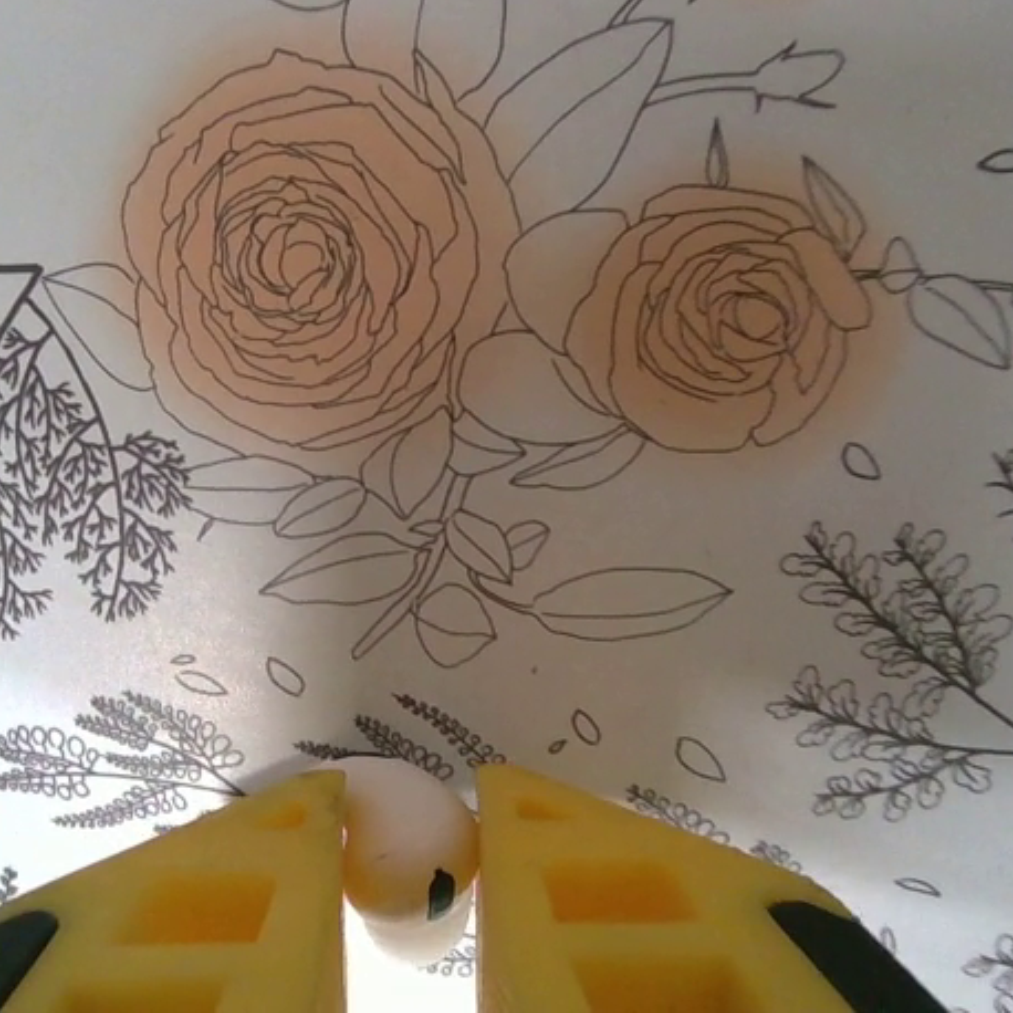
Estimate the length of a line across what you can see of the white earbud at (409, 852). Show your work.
Physical span ≈ 2.3 cm
Edges: (390, 760), (433, 961)
Apparent span = √((433 - 390)² + (961 - 760)²) = 206 px
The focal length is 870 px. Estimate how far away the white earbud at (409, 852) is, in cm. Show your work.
Distance = focal length · physical span / apparent span = 870 · 2.3 / 206 = 9.7 cm
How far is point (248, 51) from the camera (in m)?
0.08
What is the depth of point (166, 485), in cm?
9.6
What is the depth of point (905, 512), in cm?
8.7
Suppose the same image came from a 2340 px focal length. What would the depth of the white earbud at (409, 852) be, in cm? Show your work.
Distance = focal length · physical span / apparent span = 2340 · 2.3 / 206 = 26.1 cm
